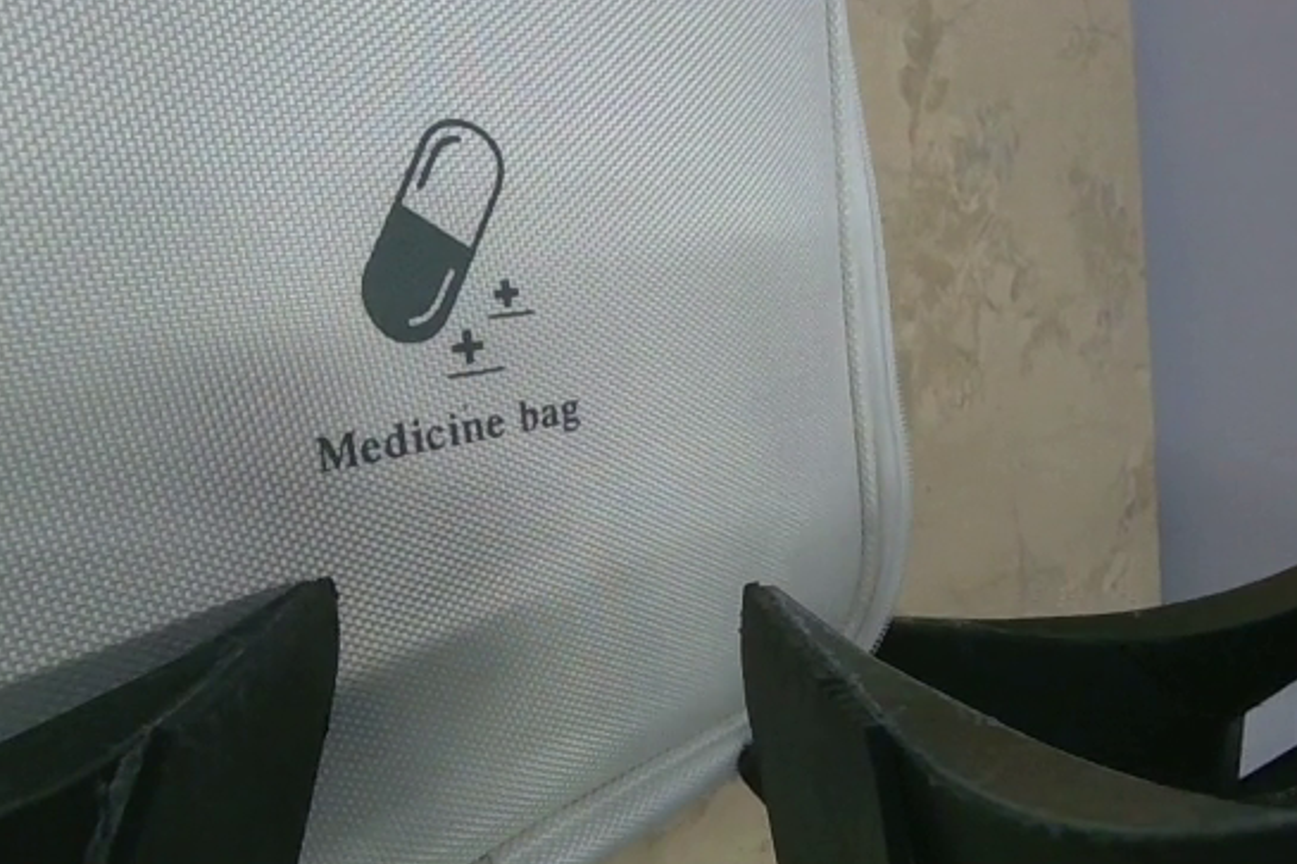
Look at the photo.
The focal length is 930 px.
Say the depth of the small dark logo. Measure in centimeters. Roughly is fine. Return JSON.
Answer:
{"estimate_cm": 16}
